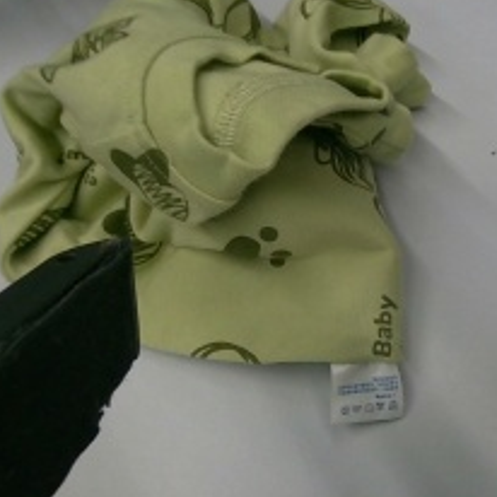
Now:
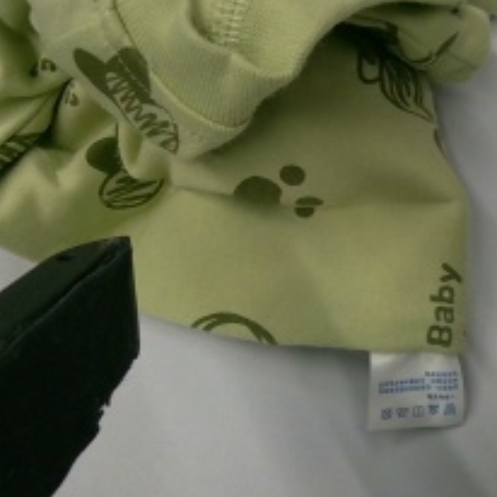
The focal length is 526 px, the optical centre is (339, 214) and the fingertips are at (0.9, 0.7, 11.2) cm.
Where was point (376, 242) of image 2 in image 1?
[332, 282]
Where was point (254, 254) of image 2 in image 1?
[239, 295]
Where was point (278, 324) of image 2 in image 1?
[260, 347]
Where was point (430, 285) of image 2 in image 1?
[374, 312]
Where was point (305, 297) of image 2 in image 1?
[280, 326]
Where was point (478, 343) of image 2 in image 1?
[413, 355]
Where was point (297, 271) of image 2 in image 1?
[273, 306]
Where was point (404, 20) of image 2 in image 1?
[346, 121]
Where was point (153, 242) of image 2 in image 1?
[157, 291]
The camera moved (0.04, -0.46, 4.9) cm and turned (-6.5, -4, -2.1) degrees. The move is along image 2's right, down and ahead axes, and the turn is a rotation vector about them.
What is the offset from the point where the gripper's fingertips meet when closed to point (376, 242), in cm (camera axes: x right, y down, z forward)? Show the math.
Match in image 1: (332, 282)
Lens distortion: small
Without the rotation = (332, 282) rotated by (6.5, 4, 2.1) degrees = (367, 222)
Shift in y = 222 - 242 = -20 px
Pixels from centre = 222 - 214 = 8 px
Depth = (focal length * move down - pixels from centre * move ahead) / shift = (526 * (-0.46) - 8 * 4.9) / (-20) = (-241.96 - 39.2) / (-20) = -281.16 / (-20) = 14.1 cm
Right of the camera = (x - centre x) * depth / focal length = (376 - 339) * 14.1 / 526 = 1.0 cm
Down from the camera = (y - centre y) * depth / focal length = (242 - 214) * 14.1 / 526 = 0.8 cm
Offset = (right, down, depth) - fingertips = (1.0, 0.8, 14.1) - (0.9, 0.7, 11.2) = (0.1, 0.1, 2.9) cm
Between the fingers? no
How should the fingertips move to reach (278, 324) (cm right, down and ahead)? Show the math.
Match in image 1: (260, 347)
Lens distortion: small
Without the rotation = (260, 347) rotated by (6.5, 4, 2.1) degrees = (295, 282)
Shift in y = 282 - 324 = -42 px
Pixels from centre = 282 - 214 = 68 px
Depth = (focal length * move down - pixels from centre * move ahead) / shift = (526 * (-0.46) - 68 * 4.9) / (-42) = (-241.96 - 333.2) / (-42) = -575.16 / (-42) = 13.7 cm
Right of the camera = (x - centre x) * depth / focal length = (278 - 339) * 13.7 / 526 = -1.6 cm
Down from the camera = (y - centre y) * depth / focal length = (324 - 214) * 13.7 / 526 = 2.9 cm
Offset = (right, down, depth) - fingertips = (-1.6, 2.9, 13.7) - (0.9, 0.7, 11.2) = (-2.5, 2.2, 2.5) cm
Between the fingers? no
